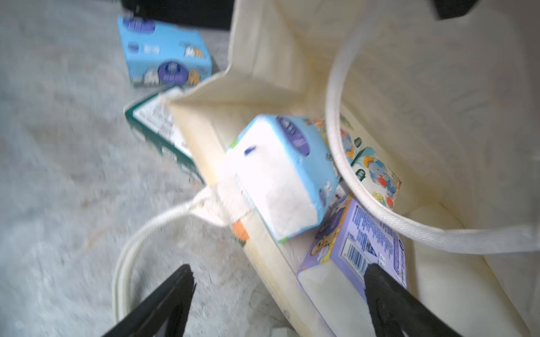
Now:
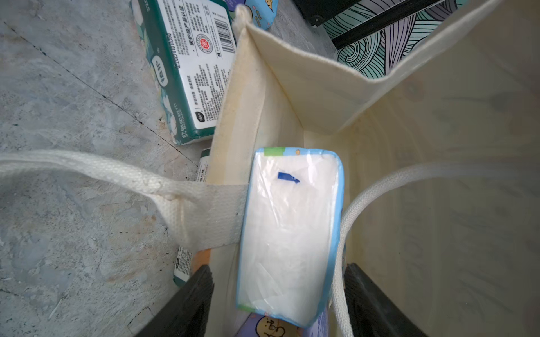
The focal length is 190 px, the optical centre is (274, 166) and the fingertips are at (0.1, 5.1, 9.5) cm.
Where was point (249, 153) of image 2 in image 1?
[221, 155]
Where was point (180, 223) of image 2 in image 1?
[210, 217]
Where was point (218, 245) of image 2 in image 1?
[243, 215]
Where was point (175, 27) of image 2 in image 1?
[158, 125]
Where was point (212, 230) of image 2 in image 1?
[231, 208]
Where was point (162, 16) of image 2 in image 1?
[149, 125]
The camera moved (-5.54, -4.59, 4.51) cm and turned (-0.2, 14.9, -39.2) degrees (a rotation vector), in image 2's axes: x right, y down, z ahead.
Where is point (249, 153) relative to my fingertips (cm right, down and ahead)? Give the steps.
Same point in image 1: (221, 155)
Lens distortion: small
Without the rotation = (221, 155) rotated by (0.2, -14.9, 39.2) degrees = (189, 102)
Parallax in x = 189 − 249 = -60 px
Pixels from centre = 189 − 274 = -85 px
Depth = (focal length × move right − pixels from centre × move ahead) ÷ parallax = (190 × (-5.54) − (-85) × 4.51) ÷ (-60) = (-1052.6 − (-383.35)) ÷ (-60) = -669.25 ÷ (-60) = 11.2 cm
Right of the camera = (x − centre x) × depth ÷ focal length = (249 − 274) × 11.2 ÷ 190 = -1.5 cm
Down from the camera = (y − centre y) × depth ÷ focal length = (153 − 166) × 11.2 ÷ 190 = -0.8 cm
Offset = (right, down, depth) − fingertips = (-1.5, -0.8, 11.2) − (0.1, 5.1, 9.5) = (-1.6, -5.9, 1.7) cm
Would the fingertips close on that exact spot? no
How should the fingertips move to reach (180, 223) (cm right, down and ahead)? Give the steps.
Same point in image 1: (210, 217)
Lens distortion: small
Without the rotation = (210, 217) rotated by (0.2, -14.9, 39.2) degrees = (130, 146)
Parallax in y = 146 − 223 = -77 px
Pixels from centre = 146 − 166 = -20 px
Depth = (focal length × move down − pixels from centre × move ahead) ÷ parallax = (190 × (-4.59) − (-20) × 4.51) ÷ (-77) = (-872.1 − (-90.2)) ÷ (-77) = -781.9 ÷ (-77) = 10.2 cm
Right of the camera ≈ -5.1 cm
Down from the camera ≈ 2.9 cm
Offset = (right, down, depth) − fingertips = (-5.1, 2.9, 10.2) − (0.1, 5.1, 9.5) = (-5.2, -2.2, 0.7) cm
Would the fingertips close on that exact spot? no
